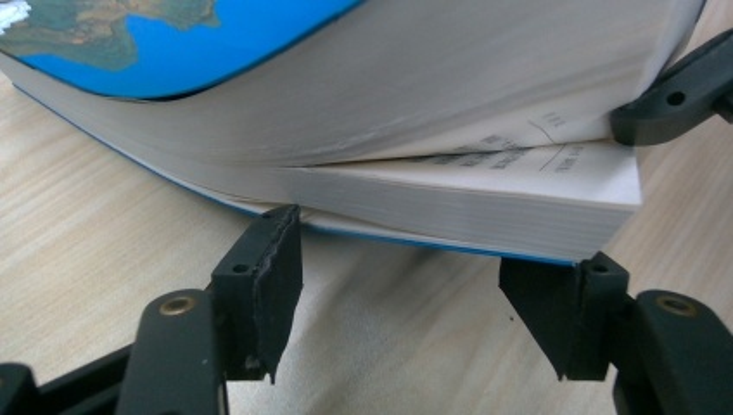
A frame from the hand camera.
From the viewpoint of this photo, point (621, 128) is 0.075 metres away.
Checking point (80, 166) against point (344, 196), the farther from the camera turns out to be point (80, 166).
As the crow flies, point (344, 196) to point (64, 208) is 0.119 metres.
Measured from the camera, the closer of point (64, 208) and point (495, 351) is point (495, 351).
The vector from point (495, 351) to point (213, 211) has a length of 0.115 metres.
As the crow flies, point (80, 166) to point (621, 128) is 0.190 metres.
